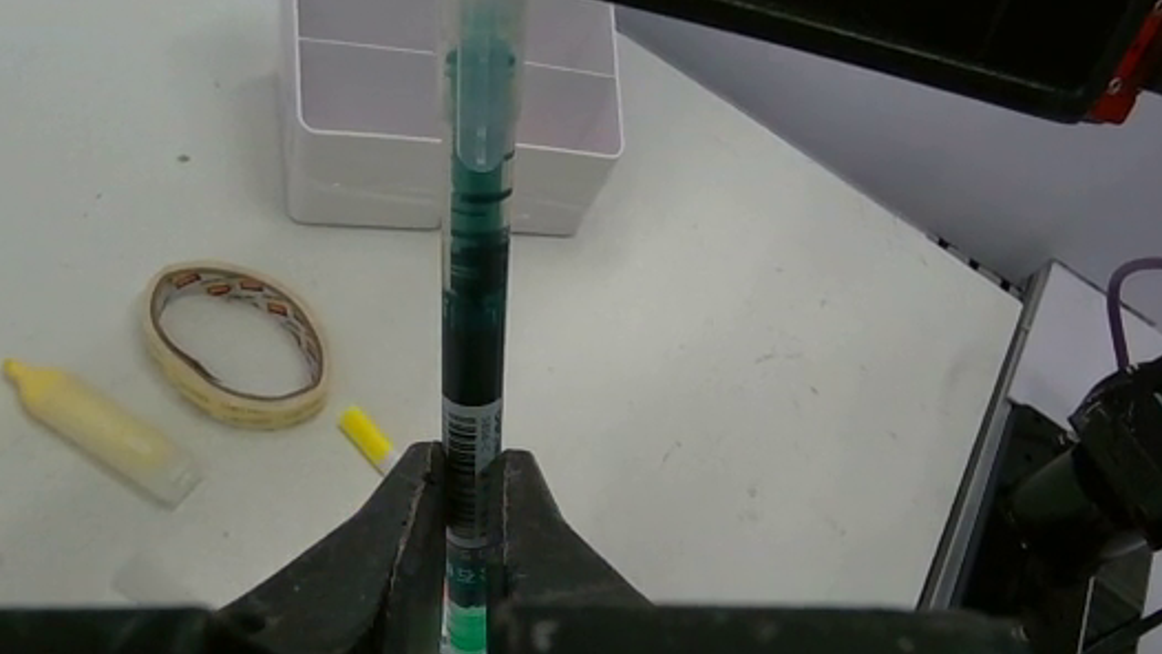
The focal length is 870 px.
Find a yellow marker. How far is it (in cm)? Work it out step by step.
Position in the image: (120, 440)
Opposite edges: (3, 366), (193, 487)
Span in the image = √((193 - 3)² + (487 - 366)²) = 225 px
Real span ≈ 10.3 cm
Distance = focal length × real span / span in the image = 870 × 10.3 / 225 = 39.8 cm
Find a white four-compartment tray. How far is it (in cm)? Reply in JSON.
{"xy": [367, 164], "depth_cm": 47.2}
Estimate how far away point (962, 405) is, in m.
0.58
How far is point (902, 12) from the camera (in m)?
0.10
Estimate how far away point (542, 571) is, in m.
0.09
